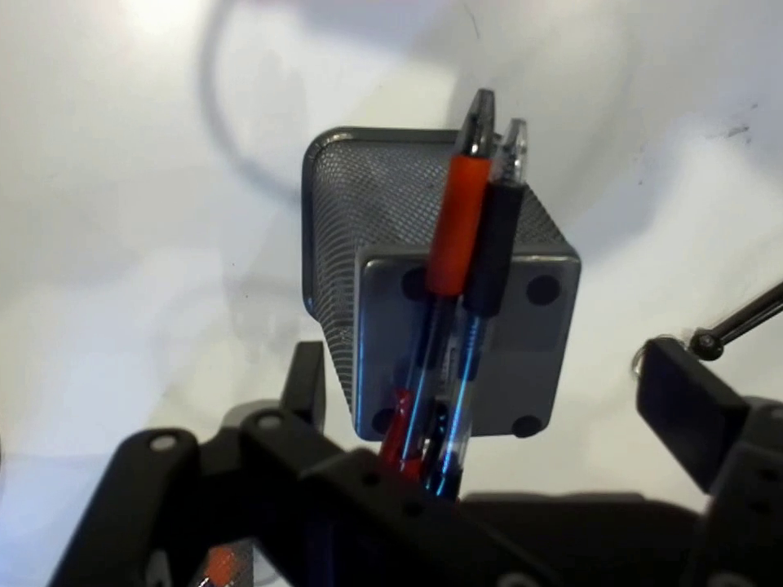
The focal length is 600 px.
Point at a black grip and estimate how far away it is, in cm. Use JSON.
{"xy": [502, 205], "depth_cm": 15.5}
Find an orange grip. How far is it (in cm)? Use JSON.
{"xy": [469, 169], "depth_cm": 15.0}
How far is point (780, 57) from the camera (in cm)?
26.8
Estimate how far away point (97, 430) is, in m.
0.315
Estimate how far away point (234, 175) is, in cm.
26.3
